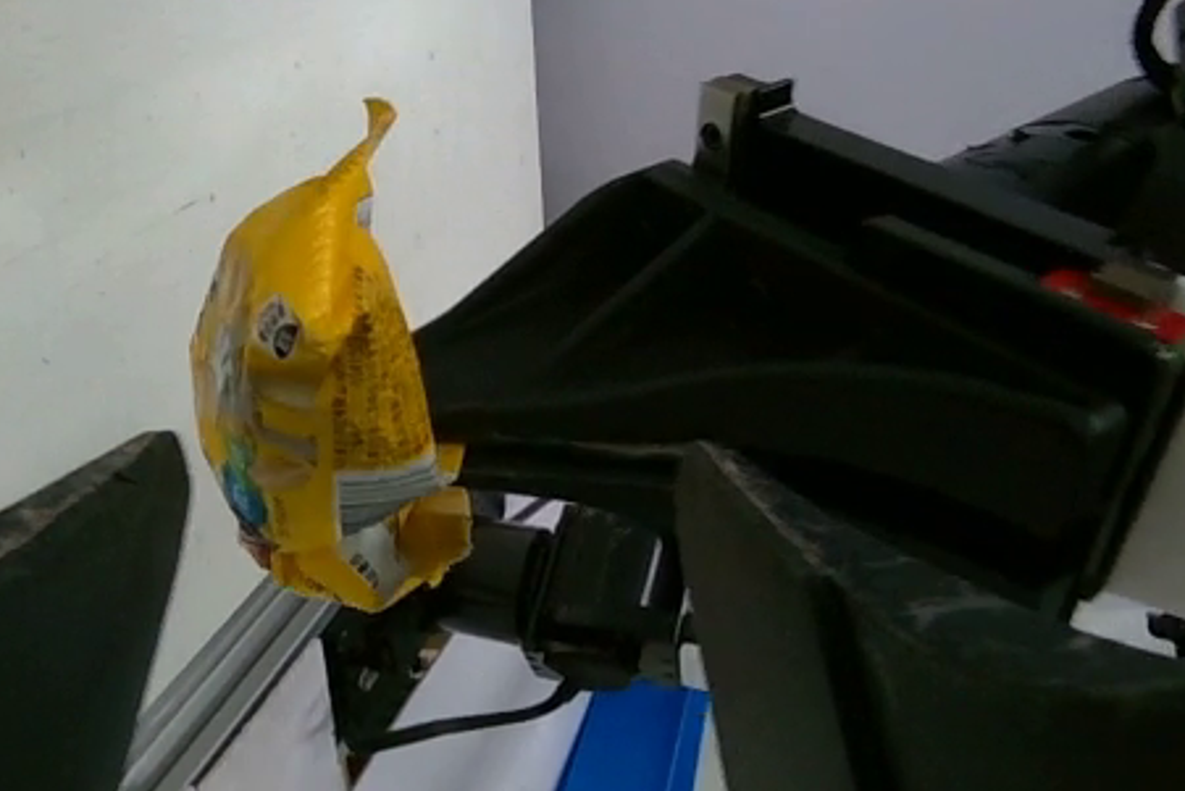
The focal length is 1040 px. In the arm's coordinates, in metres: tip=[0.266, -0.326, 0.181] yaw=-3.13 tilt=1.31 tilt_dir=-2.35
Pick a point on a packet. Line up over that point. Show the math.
Packet: pixel (335, 471)
Going straight down, the gripper lands at: (351, 452)
Offset right in the image ≈ 0.003 m
Offset up in the image ≈ -0.004 m
Image right, in the arm's axes = (cos(yaw), sin(yaw)) = (cos(-3.13), sin(-3.13)) = (-1.000, -0.012)
Image up, in the arm's axes = (-sin(yaw), cos(yaw)) = (0.012, -1.000)
Move = offset right × image right + offset up × image up = 0.003 × (-1.000, -0.012) + (-0.004) × (0.012, -1.000) = (-0.003, 0.004) m
Goal = tip + move = (0.266, -0.326) + (-0.003, 0.004) = (0.263, -0.322) m
Length of the move = √((-0.003)² + 0.004²) = 0.005 m
Lined up to begin with (within 0.02 m)? 0.005 < 0.02, so yes
